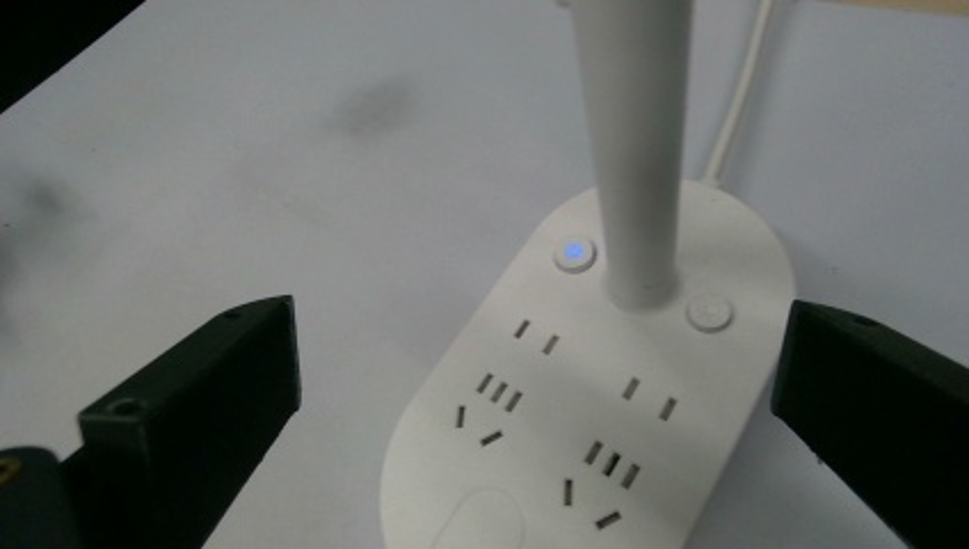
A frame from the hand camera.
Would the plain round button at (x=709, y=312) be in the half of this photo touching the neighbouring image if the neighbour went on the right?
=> Yes
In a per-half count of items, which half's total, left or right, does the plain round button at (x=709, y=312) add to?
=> Right
